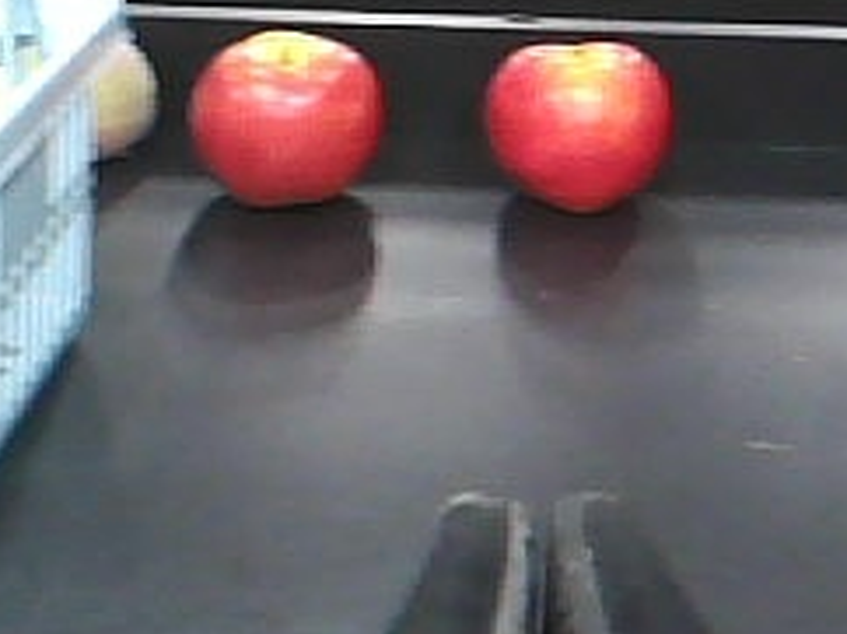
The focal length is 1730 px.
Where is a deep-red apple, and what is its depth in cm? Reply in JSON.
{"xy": [572, 110], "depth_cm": 89.4}
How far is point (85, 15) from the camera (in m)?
0.74
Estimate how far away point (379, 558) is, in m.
0.62
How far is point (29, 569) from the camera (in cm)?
60.3
